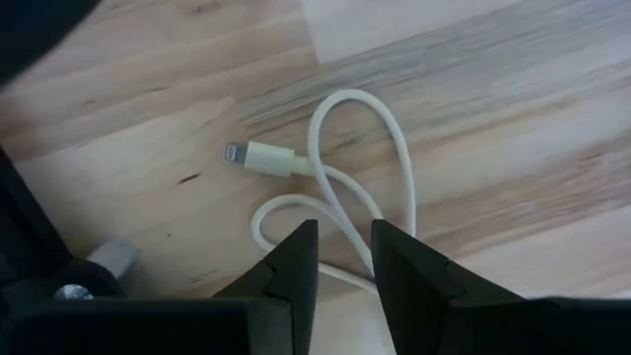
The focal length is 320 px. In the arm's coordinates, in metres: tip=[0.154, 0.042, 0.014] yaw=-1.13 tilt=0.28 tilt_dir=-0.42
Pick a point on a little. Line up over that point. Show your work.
Little: pixel (344, 276)
Spot straight below the gripper: (339, 227)
Offset right in the picture ≈ 0.004 m
Offset up in the picture ≈ -0.020 m
Picture right, in the arm's axes = (cos(yaw), sin(yaw)) = (cos(-1.13), sin(-1.13)) = (0.427, -0.904)
Picture up, in the arm's axes = (-sin(yaw), cos(yaw)) = (0.904, 0.427)
Move = offset right × picture right + offset up × picture up = 0.004 × (0.427, -0.904) + (-0.020) × (0.904, 0.427) = (-0.016, -0.012) m
Target = tip + move = (0.154, 0.042) + (-0.016, -0.012) = (0.138, 0.030) m
Length of the move = √((-0.016)² + (-0.012)²) = 0.02000 m
Already lined up (within 0.02 m)? 0.02000 ≥ 0.02, so no
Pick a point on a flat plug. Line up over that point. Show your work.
Flat plug: pixel (258, 156)
Spot straight below the gripper: (339, 227)
Offset right in the picture ≈ -0.028 m
Offset up in the picture ≈ 0.028 m
Picture right, in the arm's axes = (cos(yaw), sin(yaw)) = (cos(-1.13), sin(-1.13)) = (0.427, -0.904)
Picture up, in the arm's axes = (-sin(yaw), cos(yaw)) = (0.904, 0.427)
Move = offset right × picture right + offset up × picture up = -0.028 × (0.427, -0.904) + 0.028 × (0.904, 0.427) = (0.013, 0.037) m
Target = tip + move = (0.154, 0.042) + (0.013, 0.037) = (0.167, 0.079) m
Length of the move = √(0.013² + 0.037²) = 0.039 m
Already lined up (within 0.02 m)? 0.039 ≥ 0.02, so no
